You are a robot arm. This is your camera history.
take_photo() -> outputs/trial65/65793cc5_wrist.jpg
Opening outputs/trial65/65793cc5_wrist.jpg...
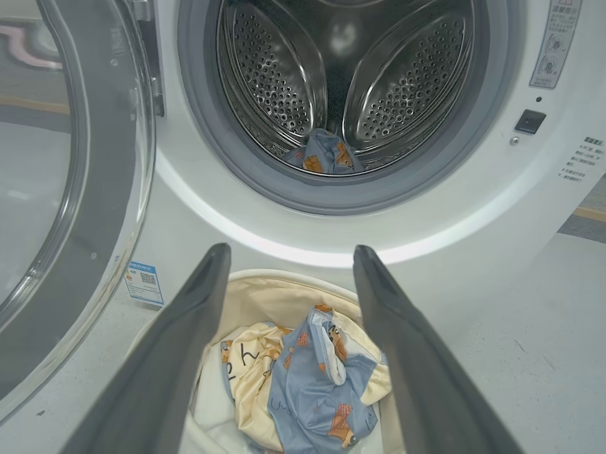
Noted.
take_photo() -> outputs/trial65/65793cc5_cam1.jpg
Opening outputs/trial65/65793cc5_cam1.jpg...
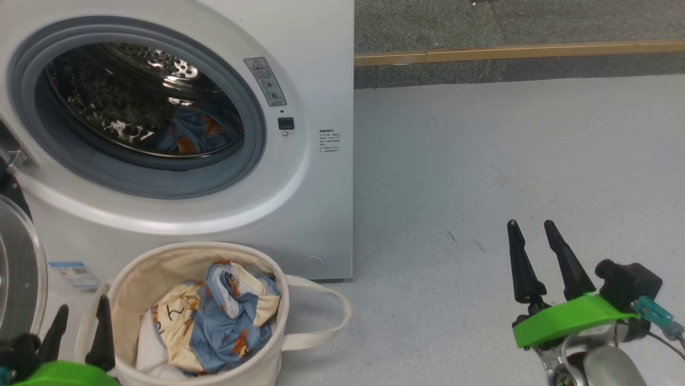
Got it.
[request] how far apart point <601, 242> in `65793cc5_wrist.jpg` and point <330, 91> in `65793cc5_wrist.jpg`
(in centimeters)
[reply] 118.1
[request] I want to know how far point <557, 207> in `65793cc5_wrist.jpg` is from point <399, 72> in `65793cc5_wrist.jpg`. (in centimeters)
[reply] 41.7
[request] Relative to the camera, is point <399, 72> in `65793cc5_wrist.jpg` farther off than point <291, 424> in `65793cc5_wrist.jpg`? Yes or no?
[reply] yes
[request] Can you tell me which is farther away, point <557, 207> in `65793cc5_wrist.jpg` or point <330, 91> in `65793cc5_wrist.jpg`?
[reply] point <330, 91> in `65793cc5_wrist.jpg`
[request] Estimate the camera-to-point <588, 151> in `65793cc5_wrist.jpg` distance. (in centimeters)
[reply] 30.2
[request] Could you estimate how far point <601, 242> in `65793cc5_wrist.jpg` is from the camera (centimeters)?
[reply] 110.5
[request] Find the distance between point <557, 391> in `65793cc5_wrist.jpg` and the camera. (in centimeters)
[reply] 61.7
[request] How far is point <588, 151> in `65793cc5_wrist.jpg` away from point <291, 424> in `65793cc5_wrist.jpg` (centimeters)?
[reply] 44.7
